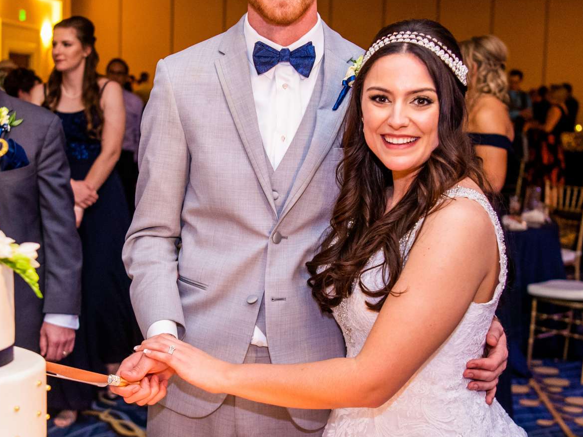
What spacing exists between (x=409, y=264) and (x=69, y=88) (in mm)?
3796

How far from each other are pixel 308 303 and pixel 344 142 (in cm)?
36

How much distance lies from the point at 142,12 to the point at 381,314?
1739 cm

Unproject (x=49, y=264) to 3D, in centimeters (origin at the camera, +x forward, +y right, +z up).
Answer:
(322, -86, -16)

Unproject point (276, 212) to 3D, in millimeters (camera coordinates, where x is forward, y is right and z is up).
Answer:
(2020, -33, 14)

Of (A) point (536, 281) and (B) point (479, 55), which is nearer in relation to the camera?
(B) point (479, 55)

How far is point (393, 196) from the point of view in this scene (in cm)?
205

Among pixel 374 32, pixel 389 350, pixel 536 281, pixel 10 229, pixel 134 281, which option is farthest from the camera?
pixel 374 32

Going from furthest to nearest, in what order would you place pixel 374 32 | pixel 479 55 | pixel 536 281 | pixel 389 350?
pixel 374 32, pixel 536 281, pixel 479 55, pixel 389 350

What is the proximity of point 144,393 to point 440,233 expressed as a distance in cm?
66

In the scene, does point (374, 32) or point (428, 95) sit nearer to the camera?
point (428, 95)

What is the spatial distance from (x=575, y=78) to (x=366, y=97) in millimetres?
17560

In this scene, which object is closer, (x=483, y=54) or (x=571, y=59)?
(x=483, y=54)

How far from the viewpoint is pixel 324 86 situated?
2120 mm

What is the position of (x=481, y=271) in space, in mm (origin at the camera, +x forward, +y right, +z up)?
(1876, 375, -105)

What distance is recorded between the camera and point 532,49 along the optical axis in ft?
60.1

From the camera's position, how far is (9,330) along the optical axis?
1.30 meters

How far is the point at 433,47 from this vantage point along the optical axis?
75.0 inches

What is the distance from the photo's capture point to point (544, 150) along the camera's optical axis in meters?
10.2

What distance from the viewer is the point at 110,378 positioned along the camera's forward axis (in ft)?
5.60

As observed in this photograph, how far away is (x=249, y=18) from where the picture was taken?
7.06 feet

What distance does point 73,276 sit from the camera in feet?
10.6

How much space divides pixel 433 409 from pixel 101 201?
140 inches
